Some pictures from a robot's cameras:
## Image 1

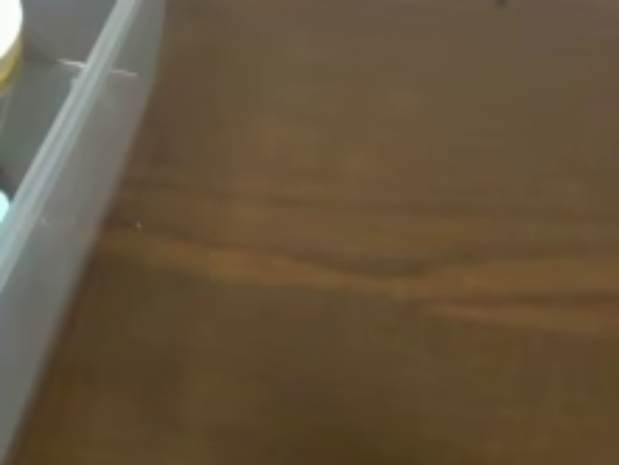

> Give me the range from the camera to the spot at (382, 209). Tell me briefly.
That's 36.7 cm.
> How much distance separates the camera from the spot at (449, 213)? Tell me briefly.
Somewhere near 37.1 cm.
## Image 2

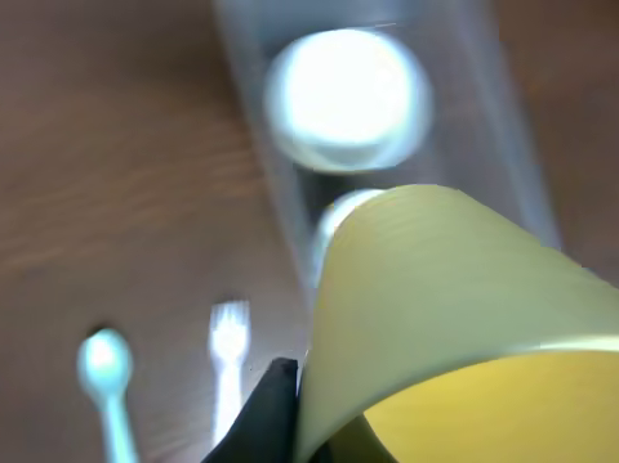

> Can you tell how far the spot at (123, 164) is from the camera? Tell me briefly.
About 36.4 cm from the camera.
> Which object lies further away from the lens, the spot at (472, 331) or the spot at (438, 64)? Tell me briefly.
Looks like the spot at (438, 64).
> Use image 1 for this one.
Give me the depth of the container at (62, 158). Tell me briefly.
It's roughly 20.2 cm from the lens.
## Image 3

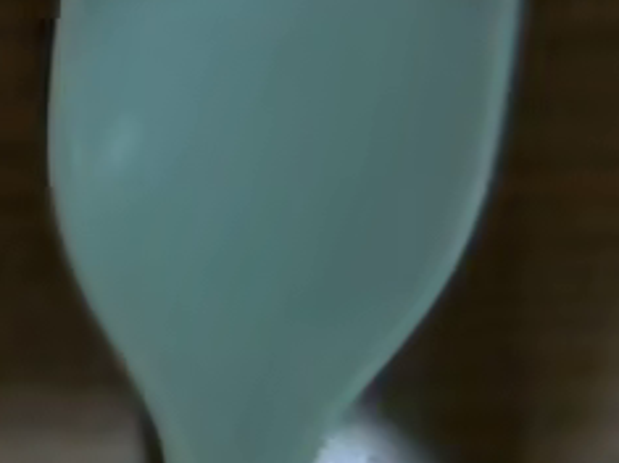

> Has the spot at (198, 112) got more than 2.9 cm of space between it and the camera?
Yes
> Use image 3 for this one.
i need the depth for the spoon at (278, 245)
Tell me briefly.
Approximately 7.2 cm.
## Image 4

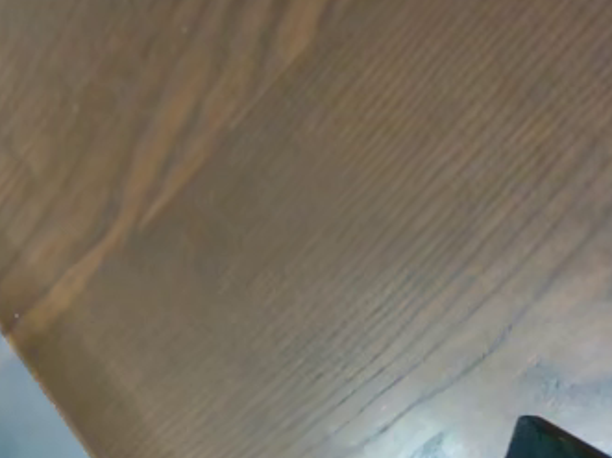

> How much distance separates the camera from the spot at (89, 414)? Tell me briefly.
The camera is 34.8 cm from the spot at (89, 414).
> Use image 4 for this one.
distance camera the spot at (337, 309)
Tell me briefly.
The camera is 30.7 cm from the spot at (337, 309).
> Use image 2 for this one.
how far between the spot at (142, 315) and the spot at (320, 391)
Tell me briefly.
32.3 cm or so.
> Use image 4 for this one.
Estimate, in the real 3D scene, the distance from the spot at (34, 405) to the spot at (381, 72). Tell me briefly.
Best guess: 28.3 cm.
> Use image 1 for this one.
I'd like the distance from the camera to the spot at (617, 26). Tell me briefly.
I'd estimate 50.8 cm.
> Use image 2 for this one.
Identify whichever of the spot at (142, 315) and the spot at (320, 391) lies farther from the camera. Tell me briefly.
Looks like the spot at (142, 315).
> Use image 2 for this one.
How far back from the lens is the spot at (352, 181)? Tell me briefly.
Its depth is about 40.1 cm.
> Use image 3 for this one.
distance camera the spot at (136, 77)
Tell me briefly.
That's 6.7 cm.
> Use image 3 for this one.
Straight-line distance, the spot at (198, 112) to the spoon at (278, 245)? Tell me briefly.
approx 1.3 cm
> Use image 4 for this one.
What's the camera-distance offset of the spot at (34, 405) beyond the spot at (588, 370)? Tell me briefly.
6.9 cm more distance.
